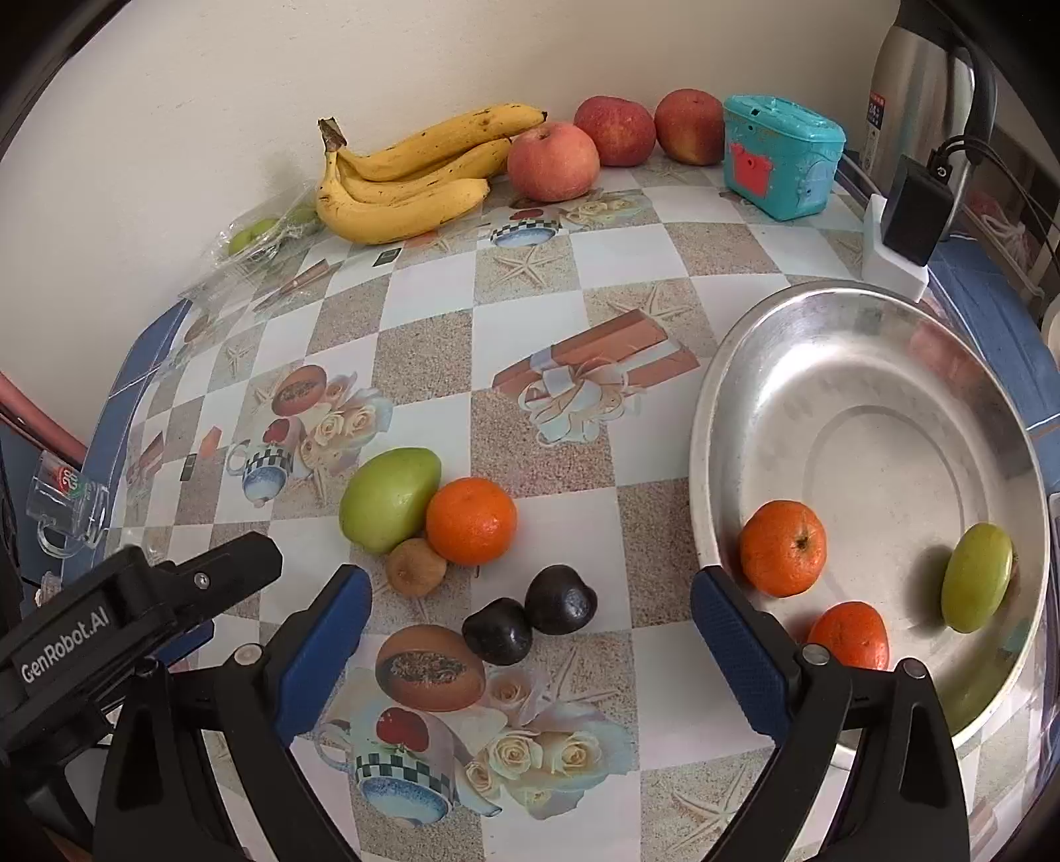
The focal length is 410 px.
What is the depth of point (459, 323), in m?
0.233
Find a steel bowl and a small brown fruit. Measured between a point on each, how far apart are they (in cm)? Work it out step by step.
Steel bowl: at (748, 370), depth ≈ 16.1 cm
Small brown fruit: at (415, 566), depth ≈ 15.6 cm
Difference in the image plane ≈ 16.7 cm
Depth difference = 16.1 - 15.6 = 0.5 cm
Total distance = √(difference in the image plane² + depth difference²) = √(16.7² + 0.5²) = 16.7 cm
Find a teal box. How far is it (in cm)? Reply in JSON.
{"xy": [782, 155], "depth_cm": 17.7}
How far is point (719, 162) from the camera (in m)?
0.276
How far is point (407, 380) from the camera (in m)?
0.227
